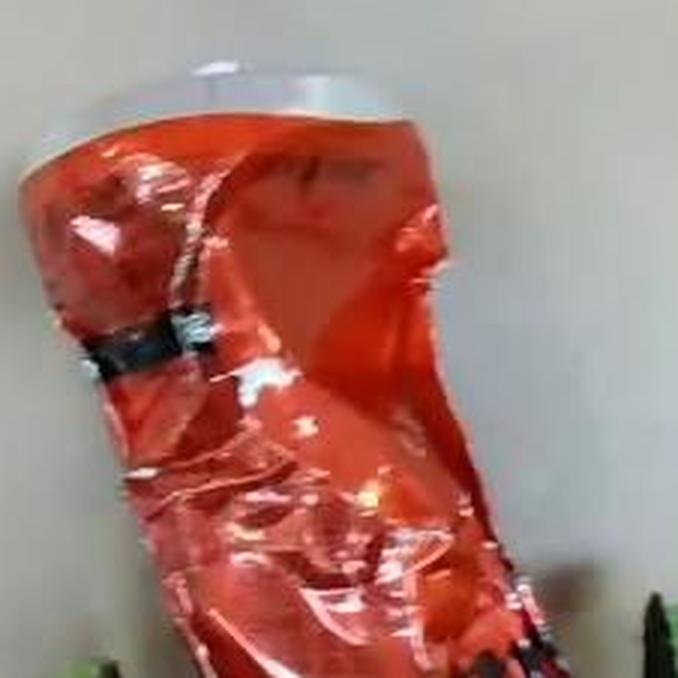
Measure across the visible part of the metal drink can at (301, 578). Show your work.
True size ≈ 4.0 cm
Opposite edges: (174, 619), (489, 519)
Size in the image = √((489 − 174)² + (619 − 519)²) = 330 px
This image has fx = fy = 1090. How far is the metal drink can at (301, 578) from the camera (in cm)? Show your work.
Depth = focal length × true size / size in the image = 1090 × 4.0 / 330 = 13.2 cm
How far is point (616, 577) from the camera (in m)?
0.17
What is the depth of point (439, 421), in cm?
13.2
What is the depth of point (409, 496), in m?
0.13
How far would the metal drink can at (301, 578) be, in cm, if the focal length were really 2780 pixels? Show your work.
Depth = focal length × true size / size in the image = 2780 × 4.0 / 330 = 33.7 cm
